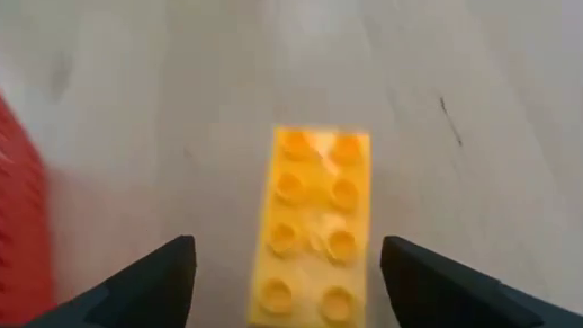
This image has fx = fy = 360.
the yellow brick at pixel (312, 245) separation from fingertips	1.1cm
